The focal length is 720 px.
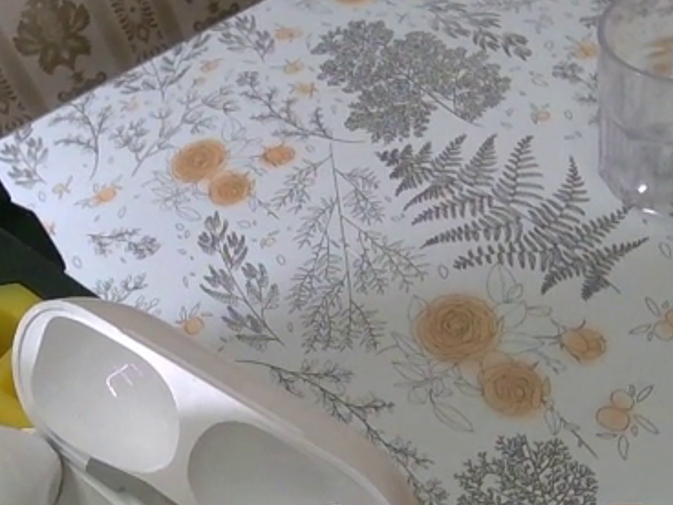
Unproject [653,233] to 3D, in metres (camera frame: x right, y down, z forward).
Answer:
(0.158, -0.009, 0.374)

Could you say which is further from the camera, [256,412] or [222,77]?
[222,77]

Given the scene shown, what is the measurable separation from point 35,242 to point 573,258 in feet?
0.937

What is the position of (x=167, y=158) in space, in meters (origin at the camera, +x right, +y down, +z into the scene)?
(-0.117, -0.065, 0.484)

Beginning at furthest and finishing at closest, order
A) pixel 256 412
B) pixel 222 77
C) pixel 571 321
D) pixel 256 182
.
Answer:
pixel 222 77
pixel 256 182
pixel 571 321
pixel 256 412

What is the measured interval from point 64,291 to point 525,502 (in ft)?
0.787

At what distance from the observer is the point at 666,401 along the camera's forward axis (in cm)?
31.5

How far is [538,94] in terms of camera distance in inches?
18.04

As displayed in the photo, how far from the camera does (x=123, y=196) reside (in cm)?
46.7

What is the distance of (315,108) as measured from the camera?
19.30 inches

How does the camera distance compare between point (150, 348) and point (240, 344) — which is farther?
point (240, 344)

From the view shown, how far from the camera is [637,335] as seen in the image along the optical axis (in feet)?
1.109

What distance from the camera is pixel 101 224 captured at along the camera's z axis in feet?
1.489

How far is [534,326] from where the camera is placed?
35.0cm

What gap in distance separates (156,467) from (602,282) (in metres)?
0.314

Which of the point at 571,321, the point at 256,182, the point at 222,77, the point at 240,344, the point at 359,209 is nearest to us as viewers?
the point at 571,321

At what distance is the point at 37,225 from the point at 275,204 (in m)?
0.284

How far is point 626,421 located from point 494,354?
0.205 feet

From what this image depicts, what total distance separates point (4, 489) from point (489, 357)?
11.25 inches

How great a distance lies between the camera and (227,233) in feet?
1.401

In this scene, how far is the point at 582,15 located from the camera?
0.502 meters

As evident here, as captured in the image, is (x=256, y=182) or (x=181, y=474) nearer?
(x=181, y=474)

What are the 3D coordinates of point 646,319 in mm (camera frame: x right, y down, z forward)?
(142, 31, 343)
